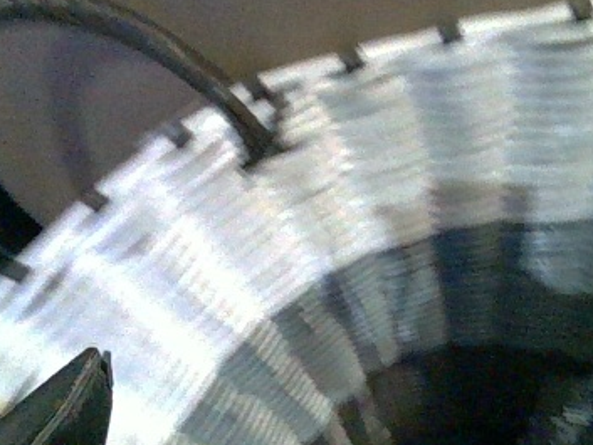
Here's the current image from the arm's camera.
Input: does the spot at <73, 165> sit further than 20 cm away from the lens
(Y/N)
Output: Y
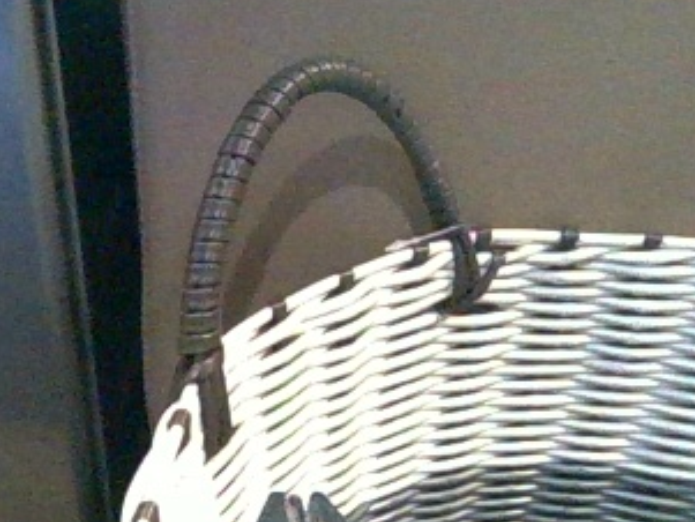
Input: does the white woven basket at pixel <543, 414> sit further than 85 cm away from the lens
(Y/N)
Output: N
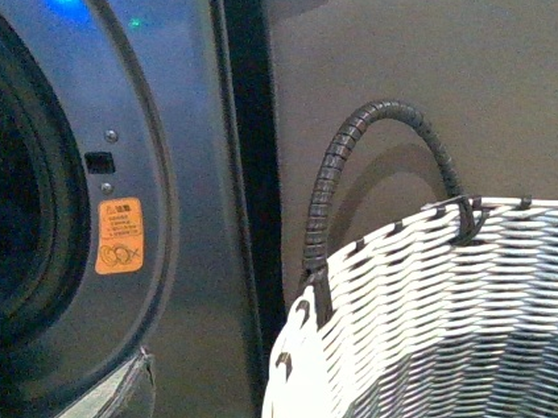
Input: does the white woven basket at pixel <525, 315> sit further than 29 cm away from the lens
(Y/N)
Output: Y
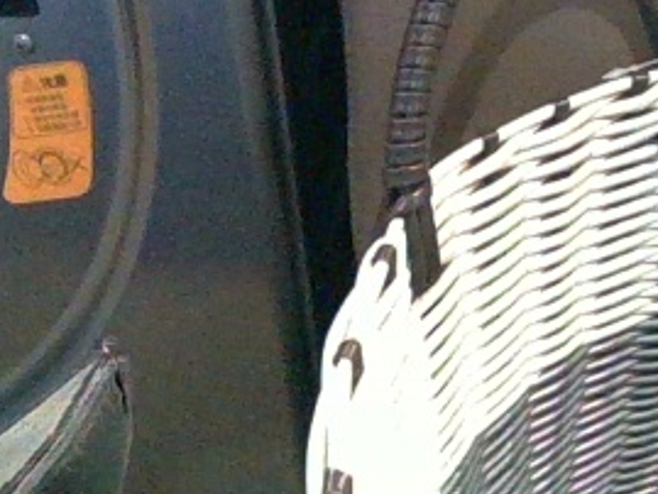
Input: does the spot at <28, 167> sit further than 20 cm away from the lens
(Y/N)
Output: Y
